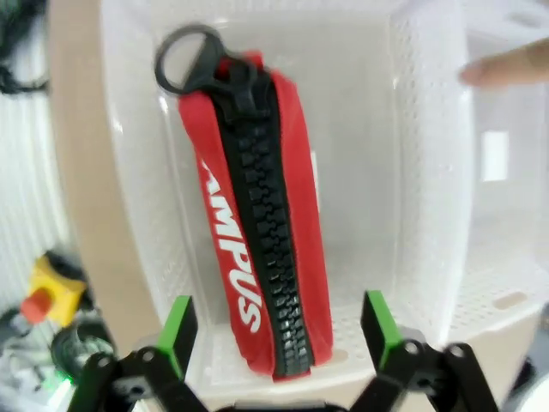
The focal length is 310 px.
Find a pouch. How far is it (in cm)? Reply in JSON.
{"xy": [258, 215], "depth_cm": 14.7}
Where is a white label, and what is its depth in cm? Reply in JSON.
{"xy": [497, 154], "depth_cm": 25.6}
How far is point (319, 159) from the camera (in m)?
0.241
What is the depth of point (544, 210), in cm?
27.6
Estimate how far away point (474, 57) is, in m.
0.224
